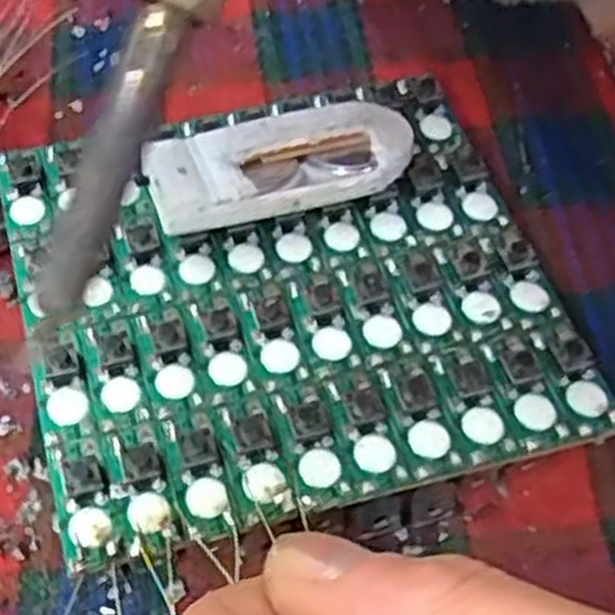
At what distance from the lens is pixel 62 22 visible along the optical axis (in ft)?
0.742

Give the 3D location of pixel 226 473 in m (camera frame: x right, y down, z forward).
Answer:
(-0.013, 0.027, 0.149)

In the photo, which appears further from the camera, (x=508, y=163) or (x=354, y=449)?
(x=508, y=163)

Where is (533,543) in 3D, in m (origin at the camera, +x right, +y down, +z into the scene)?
(0.038, 0.040, 0.162)

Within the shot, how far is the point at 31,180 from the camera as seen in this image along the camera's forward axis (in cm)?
17.7

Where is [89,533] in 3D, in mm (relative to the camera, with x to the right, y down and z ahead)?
(-34, 36, 142)

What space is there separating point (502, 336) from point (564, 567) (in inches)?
1.59

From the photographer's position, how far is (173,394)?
157 mm

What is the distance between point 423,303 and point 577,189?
0.056 m

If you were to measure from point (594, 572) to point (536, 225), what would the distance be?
0.073 m

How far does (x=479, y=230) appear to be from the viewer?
180mm

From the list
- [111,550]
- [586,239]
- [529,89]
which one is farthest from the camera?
[529,89]

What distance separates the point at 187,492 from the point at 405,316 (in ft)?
0.167

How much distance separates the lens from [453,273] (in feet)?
0.570

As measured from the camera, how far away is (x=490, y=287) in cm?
17.3

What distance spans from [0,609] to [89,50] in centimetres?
13.5

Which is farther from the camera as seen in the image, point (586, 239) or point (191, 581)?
point (586, 239)

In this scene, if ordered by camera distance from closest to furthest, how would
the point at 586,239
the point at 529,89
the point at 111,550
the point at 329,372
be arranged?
the point at 111,550, the point at 329,372, the point at 586,239, the point at 529,89

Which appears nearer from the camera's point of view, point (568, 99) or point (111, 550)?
point (111, 550)

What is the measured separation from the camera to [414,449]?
0.154 meters

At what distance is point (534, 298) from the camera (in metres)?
0.172

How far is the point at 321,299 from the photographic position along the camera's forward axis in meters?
0.165

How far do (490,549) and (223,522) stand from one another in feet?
0.156
